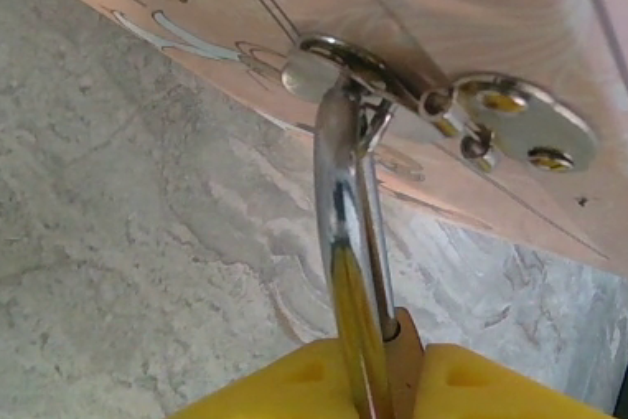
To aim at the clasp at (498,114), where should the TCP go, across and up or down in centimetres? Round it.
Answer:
right by 1, up by 4
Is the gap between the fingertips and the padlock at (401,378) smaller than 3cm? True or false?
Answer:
True.
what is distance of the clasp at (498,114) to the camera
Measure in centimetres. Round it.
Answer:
7
